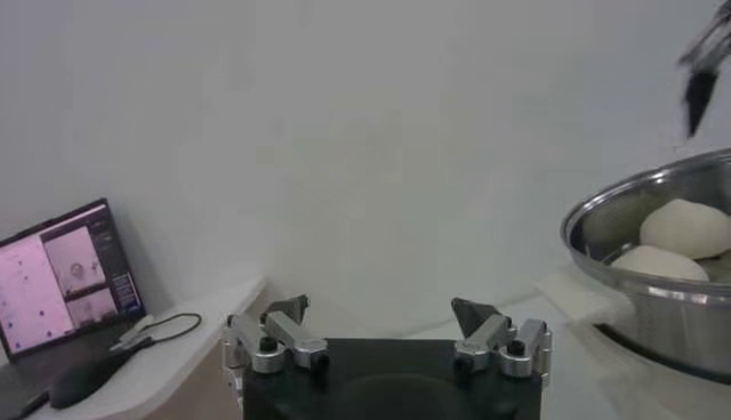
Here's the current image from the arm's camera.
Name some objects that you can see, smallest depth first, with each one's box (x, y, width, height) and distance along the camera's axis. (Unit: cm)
- stainless steel pot: [562, 148, 169, 227]; 24.7 cm
- white steamed bun: [611, 245, 98, 36]; 32.3 cm
- white steamed bun: [641, 200, 90, 59]; 36.4 cm
- black computer mouse: [49, 338, 105, 71]; 48.9 cm
- laptop: [0, 199, 145, 221]; 74.8 cm

